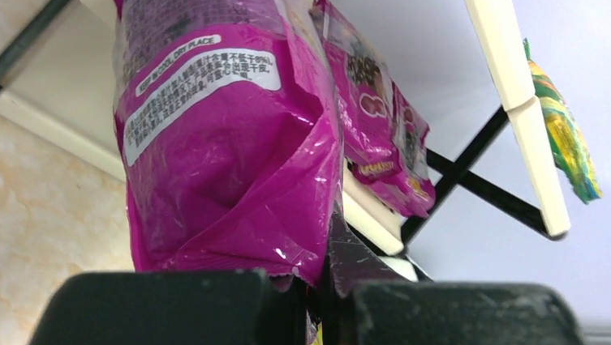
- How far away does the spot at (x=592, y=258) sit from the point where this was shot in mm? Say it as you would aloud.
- Seven hundred twenty-three millimetres
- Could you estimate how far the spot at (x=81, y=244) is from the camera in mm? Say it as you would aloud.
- Three hundred eighty-five millimetres
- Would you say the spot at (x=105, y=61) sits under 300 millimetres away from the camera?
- No
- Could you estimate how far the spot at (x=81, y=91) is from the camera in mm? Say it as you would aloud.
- Three hundred ninety-four millimetres
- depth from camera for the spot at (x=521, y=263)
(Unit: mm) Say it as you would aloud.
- Seven hundred eighty-nine millimetres
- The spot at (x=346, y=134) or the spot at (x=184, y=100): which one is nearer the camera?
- The spot at (x=184, y=100)
